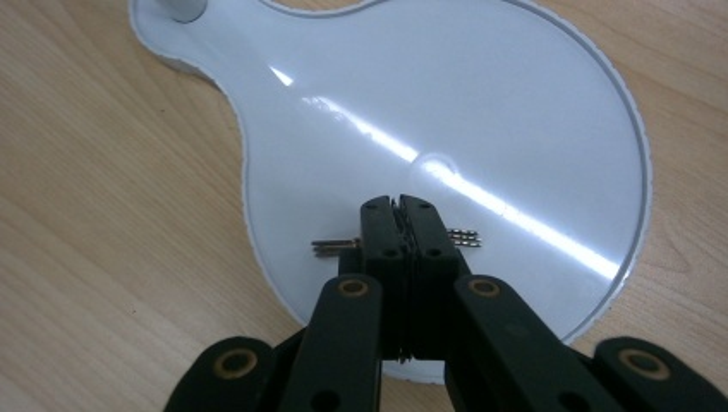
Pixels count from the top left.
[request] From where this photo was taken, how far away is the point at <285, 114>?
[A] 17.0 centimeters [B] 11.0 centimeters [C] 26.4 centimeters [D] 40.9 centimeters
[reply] [A]
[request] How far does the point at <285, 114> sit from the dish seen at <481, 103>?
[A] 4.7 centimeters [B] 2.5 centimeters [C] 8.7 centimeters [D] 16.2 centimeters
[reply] [C]
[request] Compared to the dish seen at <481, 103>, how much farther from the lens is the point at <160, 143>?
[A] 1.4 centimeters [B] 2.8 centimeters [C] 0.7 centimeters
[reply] [B]
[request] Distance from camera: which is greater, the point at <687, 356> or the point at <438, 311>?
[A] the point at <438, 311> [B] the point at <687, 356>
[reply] [B]
